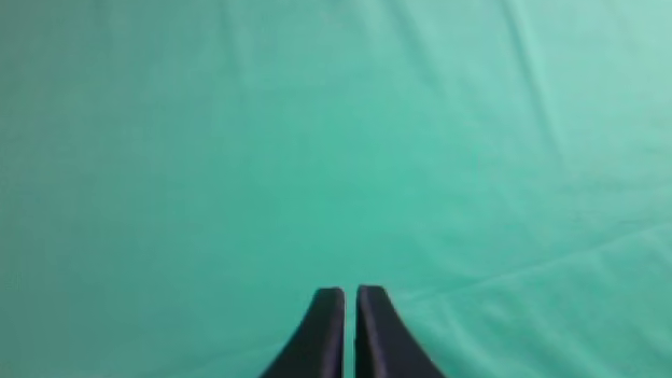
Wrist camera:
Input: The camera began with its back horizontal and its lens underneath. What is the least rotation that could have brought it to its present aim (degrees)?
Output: 17 deg
